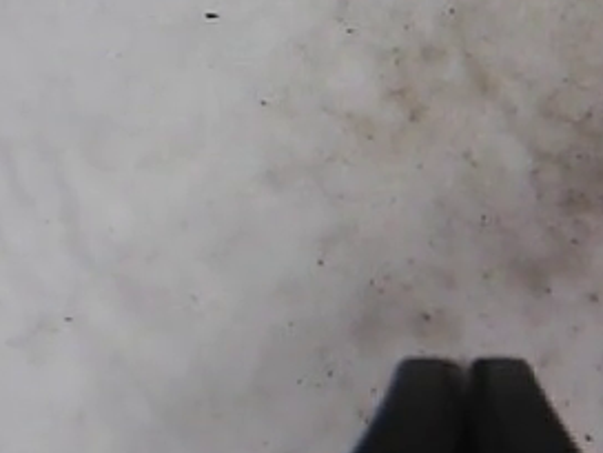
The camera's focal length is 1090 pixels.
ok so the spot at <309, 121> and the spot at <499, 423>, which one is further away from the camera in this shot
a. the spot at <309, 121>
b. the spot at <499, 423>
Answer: a.
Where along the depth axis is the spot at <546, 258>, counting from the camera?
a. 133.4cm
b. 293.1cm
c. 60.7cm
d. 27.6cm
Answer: d.
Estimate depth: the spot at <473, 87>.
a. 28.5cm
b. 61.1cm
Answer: a.
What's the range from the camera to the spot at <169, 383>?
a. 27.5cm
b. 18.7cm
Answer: a.
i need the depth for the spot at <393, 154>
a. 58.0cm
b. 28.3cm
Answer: b.
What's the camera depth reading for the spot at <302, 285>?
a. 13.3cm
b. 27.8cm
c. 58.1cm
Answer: b.
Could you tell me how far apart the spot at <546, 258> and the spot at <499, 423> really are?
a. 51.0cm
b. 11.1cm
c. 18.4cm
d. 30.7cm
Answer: c.
